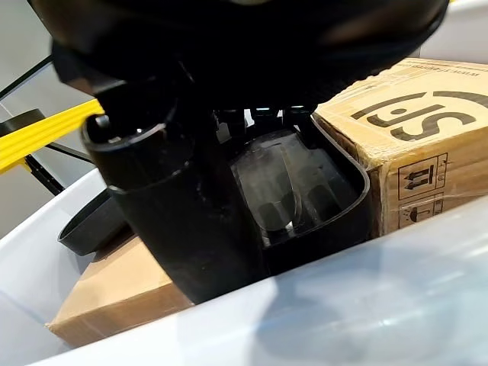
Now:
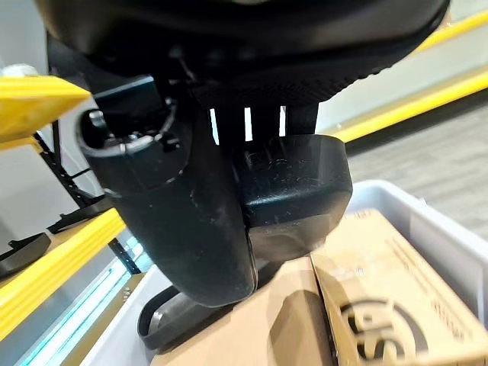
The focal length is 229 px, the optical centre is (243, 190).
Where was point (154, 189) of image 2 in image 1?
on the gripper
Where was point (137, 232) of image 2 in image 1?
on the gripper
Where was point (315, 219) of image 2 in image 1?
moved
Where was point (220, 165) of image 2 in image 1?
on the gripper
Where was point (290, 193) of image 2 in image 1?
moved
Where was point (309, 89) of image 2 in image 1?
on the gripper
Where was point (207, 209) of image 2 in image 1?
on the gripper
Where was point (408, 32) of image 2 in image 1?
on the gripper
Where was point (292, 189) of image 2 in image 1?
moved
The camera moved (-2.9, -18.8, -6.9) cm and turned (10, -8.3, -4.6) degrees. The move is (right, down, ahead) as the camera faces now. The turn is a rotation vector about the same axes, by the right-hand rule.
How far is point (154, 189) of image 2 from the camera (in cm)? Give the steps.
In image 1: it moves with the camera, so can't triangulate
Estimated depth ≈ 5.3 cm
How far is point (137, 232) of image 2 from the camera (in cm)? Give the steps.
In image 1: it moves with the camera, so can't triangulate
Estimated depth ≈ 6.2 cm
